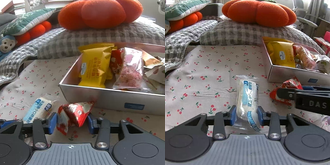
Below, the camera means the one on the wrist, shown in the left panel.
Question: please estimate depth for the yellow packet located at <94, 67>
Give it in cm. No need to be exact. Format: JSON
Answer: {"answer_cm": 18}

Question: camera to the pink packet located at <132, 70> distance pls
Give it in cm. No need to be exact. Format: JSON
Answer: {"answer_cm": 15}

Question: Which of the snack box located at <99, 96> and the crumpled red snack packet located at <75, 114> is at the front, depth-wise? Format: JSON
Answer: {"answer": "crumpled red snack packet"}

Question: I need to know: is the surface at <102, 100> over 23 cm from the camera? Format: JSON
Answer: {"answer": false}

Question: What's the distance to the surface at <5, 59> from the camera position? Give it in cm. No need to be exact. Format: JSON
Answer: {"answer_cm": 41}

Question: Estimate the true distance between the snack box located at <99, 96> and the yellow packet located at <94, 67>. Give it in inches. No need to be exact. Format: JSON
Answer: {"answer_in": 2}

